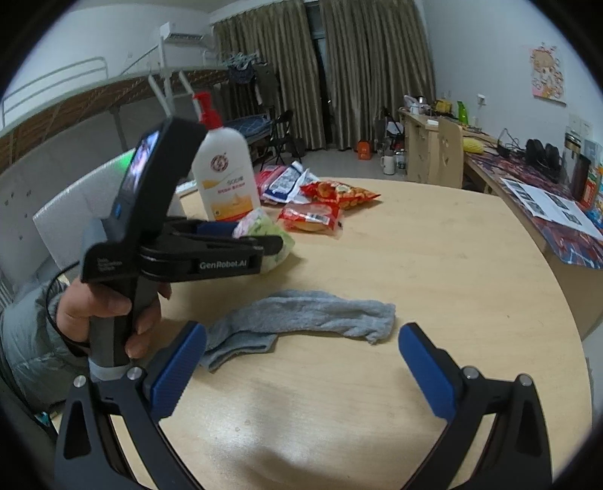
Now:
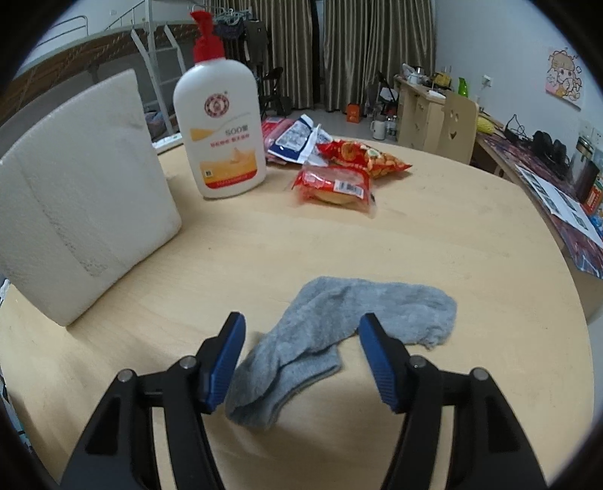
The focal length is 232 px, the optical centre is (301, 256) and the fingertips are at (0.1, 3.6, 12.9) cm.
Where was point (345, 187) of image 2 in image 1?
[314, 217]
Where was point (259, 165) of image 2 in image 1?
[254, 206]
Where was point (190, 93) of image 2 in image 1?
[200, 155]
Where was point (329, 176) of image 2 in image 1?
[303, 211]
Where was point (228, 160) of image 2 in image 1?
[230, 202]
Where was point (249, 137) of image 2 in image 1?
[244, 185]
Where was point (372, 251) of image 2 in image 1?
[332, 263]
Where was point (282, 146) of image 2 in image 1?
[274, 190]
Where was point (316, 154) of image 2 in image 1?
[301, 194]
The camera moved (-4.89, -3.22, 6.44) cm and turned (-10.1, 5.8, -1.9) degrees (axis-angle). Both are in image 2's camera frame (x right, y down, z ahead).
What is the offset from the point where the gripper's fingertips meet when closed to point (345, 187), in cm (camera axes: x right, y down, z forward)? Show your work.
In image 1: (314, 217)
Lens distortion: small
With the camera's turn undone = (314, 217) rotated by (10.1, -5.8, 1.9) degrees = (293, 173)
Disparity in x = 293 - 345 = -52 px
Pixels from centre = 293 - 301 = -8 px
Depth = (focal length × move right - pixels from centre × move ahead) / disparity = (232 × (-4.89) - (-8) × 6.44) / (-52) = (-1134.48 - (-51.52)) / (-52) = -1082.96 / (-52) = 20.8 cm
Right of the camera ≈ 4.1 cm
Down from the camera ≈ -6.5 cm
From the fingertips = (right, down, depth) - fingertips = (4.1, -6.5, 20.8) - (0.1, 3.6, 12.9) = (4.0, -10.1, 7.9) cm
Between the fingers? no
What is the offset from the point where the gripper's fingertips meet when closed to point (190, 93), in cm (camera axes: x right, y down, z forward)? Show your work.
In image 1: (200, 155)
Lens distortion: too large to triangulate
Estimated depth ≈ 14.4 cm
Right of the camera ≈ -9.5 cm
Down from the camera ≈ -14.0 cm
From the fingertips = (right, down, depth) - fingertips = (-9.5, -14.0, 14.4) - (0.1, 3.6, 12.9) = (-9.6, -17.6, 1.5) cm
Between the fingers? no
